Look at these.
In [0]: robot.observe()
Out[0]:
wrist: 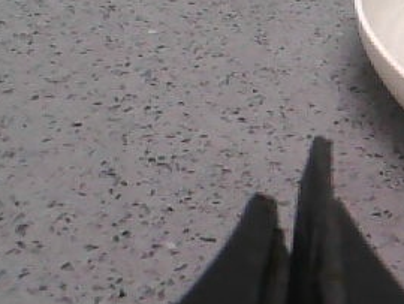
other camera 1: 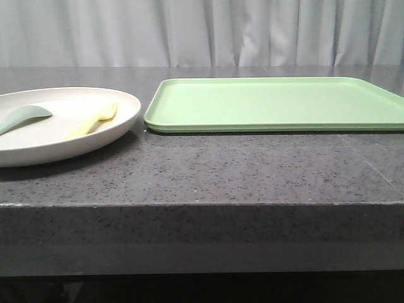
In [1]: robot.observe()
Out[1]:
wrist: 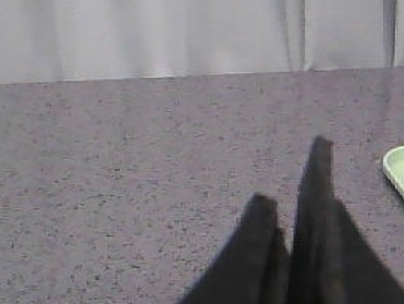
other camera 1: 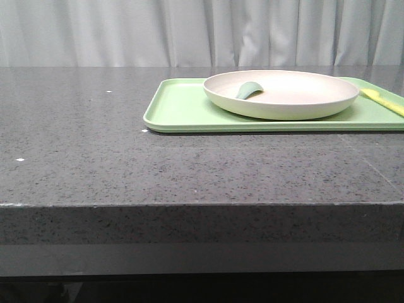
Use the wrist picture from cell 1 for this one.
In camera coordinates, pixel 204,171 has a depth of 60.1 centimetres.
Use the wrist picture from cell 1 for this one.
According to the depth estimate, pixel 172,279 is 47.4 centimetres from the camera.
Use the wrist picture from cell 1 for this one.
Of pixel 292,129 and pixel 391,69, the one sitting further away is pixel 391,69.
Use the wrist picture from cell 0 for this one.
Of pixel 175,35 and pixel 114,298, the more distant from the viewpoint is pixel 175,35.
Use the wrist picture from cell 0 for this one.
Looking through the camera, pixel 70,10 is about 31.0 centimetres away.
